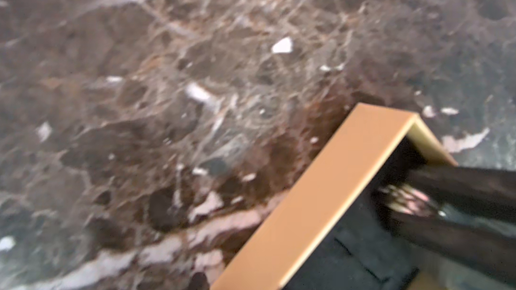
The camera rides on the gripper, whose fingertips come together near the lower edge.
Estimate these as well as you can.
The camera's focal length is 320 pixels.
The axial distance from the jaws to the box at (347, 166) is 9 millimetres.
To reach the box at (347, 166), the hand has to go right.
